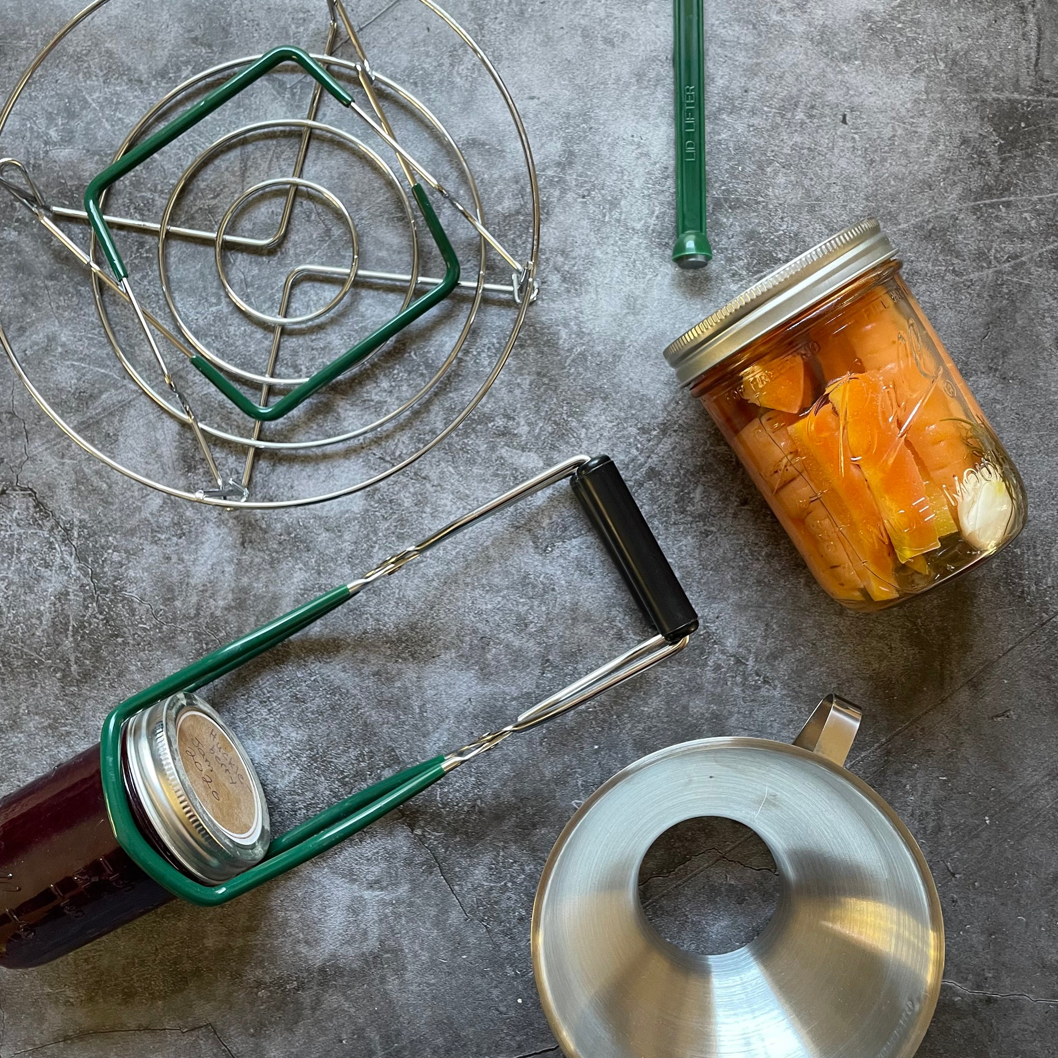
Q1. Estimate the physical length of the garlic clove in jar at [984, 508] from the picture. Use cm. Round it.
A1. It measures roughly 3 centimeters.

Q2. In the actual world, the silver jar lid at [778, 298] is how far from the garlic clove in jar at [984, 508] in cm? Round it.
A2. It's about 10 centimeters.

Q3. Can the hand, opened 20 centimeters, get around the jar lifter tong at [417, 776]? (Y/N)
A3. Y

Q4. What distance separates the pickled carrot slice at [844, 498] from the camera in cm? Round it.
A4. It's roughly 41 centimeters from the lens.

